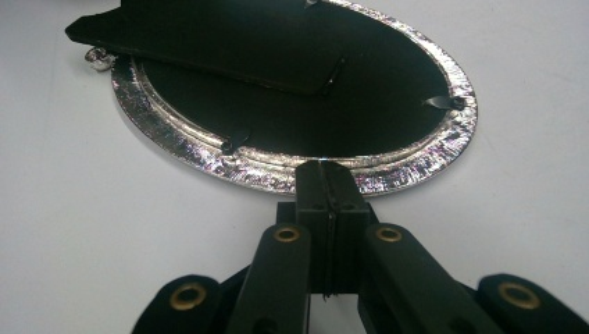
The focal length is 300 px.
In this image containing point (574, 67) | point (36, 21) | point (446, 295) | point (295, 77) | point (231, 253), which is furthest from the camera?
point (36, 21)

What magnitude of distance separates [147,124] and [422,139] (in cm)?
10.3

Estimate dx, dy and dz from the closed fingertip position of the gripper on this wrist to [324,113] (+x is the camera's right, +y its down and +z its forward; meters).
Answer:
(0.003, -0.027, 0.004)

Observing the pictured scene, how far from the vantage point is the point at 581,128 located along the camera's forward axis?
13.1 cm

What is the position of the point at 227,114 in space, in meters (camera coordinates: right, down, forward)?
(-0.026, -0.020, 0.115)

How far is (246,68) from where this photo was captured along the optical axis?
0.132m

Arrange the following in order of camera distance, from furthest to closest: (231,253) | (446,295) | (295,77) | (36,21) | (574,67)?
(36,21) → (574,67) → (295,77) → (231,253) → (446,295)

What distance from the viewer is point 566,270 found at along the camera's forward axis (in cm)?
10.0

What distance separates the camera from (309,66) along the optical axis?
0.445 feet

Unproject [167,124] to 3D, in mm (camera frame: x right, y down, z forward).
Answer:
(-47, -16, 112)

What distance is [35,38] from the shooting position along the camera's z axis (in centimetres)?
16.9

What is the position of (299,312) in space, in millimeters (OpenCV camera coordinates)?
(1, 23, 47)

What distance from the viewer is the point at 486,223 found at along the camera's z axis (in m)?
0.109

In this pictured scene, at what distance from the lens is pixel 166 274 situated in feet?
0.331

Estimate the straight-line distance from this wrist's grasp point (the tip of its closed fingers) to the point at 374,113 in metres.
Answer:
0.035

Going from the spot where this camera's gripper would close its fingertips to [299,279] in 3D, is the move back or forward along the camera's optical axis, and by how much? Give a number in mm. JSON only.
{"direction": "back", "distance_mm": 58}

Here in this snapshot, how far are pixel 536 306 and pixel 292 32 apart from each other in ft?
0.483

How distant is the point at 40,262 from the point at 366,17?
7.19 inches

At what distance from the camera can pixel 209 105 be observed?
11.9 centimetres

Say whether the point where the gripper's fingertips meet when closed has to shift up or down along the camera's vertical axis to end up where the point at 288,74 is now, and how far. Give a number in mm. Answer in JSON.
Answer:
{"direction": "up", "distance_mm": 46}

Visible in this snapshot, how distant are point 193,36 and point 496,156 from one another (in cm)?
14.9

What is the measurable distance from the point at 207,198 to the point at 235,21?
103 millimetres

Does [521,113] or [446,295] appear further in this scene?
[521,113]

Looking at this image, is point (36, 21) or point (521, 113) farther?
point (36, 21)

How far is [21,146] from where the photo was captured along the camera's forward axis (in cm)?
13.0

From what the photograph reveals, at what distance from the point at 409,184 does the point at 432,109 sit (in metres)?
0.033
